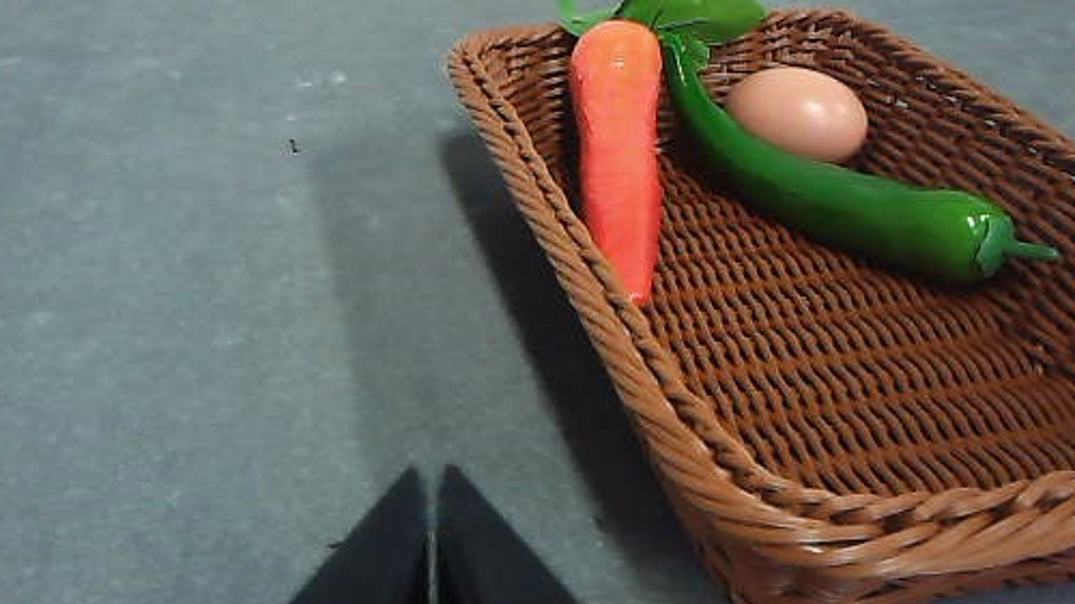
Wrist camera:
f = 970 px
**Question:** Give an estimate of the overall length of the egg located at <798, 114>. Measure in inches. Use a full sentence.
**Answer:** The actual length of the egg located at <798, 114> is close to 2.2 in.

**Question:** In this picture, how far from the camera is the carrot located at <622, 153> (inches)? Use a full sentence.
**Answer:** From the viewpoint of this photo, the carrot located at <622, 153> is 14.2 in away.

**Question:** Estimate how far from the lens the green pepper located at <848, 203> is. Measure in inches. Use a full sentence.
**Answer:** Looking through the camera, the green pepper located at <848, 203> is about 14.1 in away.

